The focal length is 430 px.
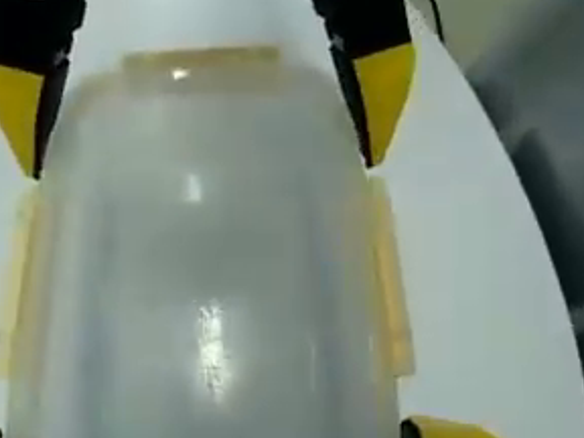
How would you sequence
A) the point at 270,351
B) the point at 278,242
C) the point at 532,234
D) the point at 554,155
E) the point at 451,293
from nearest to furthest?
the point at 270,351 < the point at 278,242 < the point at 451,293 < the point at 532,234 < the point at 554,155

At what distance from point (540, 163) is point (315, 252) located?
0.207 meters

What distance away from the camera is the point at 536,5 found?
0.235 m

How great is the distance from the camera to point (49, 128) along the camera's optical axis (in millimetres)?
129

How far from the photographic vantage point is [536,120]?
0.268 m

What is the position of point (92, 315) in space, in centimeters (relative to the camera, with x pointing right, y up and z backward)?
(-7.6, -3.8, -15.1)

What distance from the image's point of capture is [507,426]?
17.8 cm

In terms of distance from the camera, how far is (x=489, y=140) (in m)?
0.257

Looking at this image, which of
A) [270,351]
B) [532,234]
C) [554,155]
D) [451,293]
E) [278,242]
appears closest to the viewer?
[270,351]

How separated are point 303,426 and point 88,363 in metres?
0.084

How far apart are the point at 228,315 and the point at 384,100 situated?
0.096 meters

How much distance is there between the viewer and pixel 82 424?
131 mm

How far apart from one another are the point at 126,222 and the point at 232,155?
0.185 ft

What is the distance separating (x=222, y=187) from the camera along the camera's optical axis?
18.2 cm

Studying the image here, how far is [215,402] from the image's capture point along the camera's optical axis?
144 mm

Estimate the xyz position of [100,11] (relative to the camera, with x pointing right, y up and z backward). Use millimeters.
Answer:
(-135, 157, -270)

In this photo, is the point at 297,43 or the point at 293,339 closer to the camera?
the point at 293,339

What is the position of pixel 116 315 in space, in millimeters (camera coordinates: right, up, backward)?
(-66, -37, -153)

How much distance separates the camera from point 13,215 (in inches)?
7.47

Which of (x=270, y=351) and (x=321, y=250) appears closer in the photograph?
(x=270, y=351)

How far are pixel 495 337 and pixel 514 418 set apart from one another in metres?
0.043

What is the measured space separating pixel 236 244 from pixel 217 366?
0.049 m

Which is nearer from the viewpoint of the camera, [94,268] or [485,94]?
[94,268]
